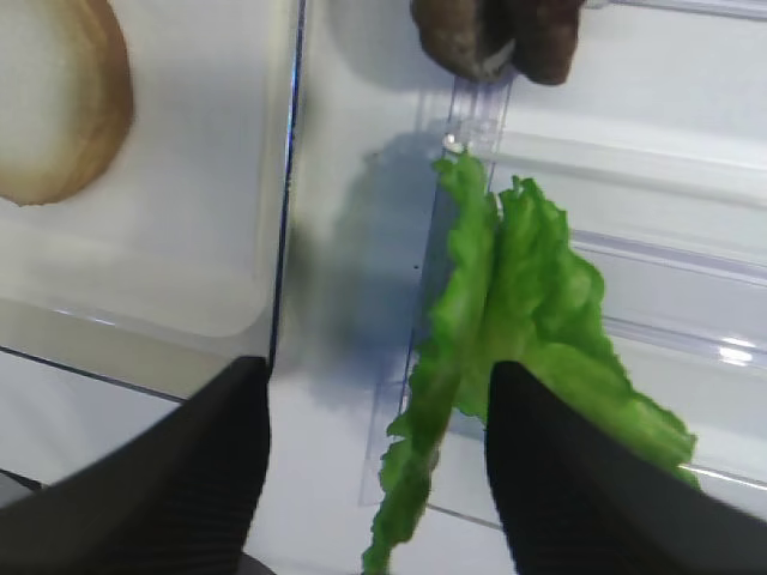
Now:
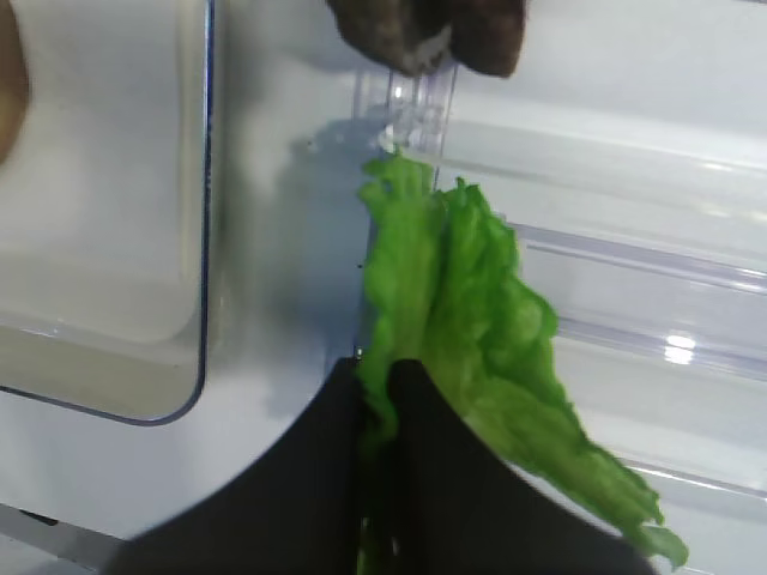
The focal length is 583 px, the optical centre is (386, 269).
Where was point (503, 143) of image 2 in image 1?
[557, 152]
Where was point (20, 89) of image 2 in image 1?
[124, 110]
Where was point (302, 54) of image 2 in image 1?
[372, 76]
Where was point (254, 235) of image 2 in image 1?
[323, 241]
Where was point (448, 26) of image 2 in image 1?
[511, 40]
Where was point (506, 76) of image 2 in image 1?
[558, 85]
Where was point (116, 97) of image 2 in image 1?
[207, 117]
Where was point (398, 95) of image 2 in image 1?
[457, 110]
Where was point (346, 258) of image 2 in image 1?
[407, 261]
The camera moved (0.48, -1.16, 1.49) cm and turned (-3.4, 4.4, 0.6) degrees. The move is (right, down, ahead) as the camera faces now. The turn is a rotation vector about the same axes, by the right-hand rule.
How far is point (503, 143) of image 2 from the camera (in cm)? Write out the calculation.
Same point in image 1: (557, 152)
Lens distortion: small
With the camera's turn undone = (557, 152) rotated by (3.4, -4.4, -0.6) degrees = (510, 117)
Parallax in y = 117 - 143 = -26 px
Pixels from centre = 117 - 269 = -152 px
Depth = (focal length · move down - pixels from centre · move ahead) / parallax = (583 · (-1.16) - (-152) · 1.49) / (-26) = (-676.28 - (-226.48)) / (-26) = -449.8 / (-26) = 17.3 cm
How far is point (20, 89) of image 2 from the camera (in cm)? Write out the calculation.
Same point in image 1: (124, 110)
Lens distortion: small
With the camera's turn undone = (124, 110) rotated by (3.4, -4.4, -0.6) degrees = (61, 68)
Parallax in x = 61 - 20 = 41 px
Pixels from centre = 61 - 386 = -325 px
Depth = (focal length · move right - pixels from centre · move ahead) / parallax = (583 · 0.48 - (-325) · 1.49) / 41 = (279.84 - (-484.25)) / 41 = 764.09 / 41 = 18.6 cm
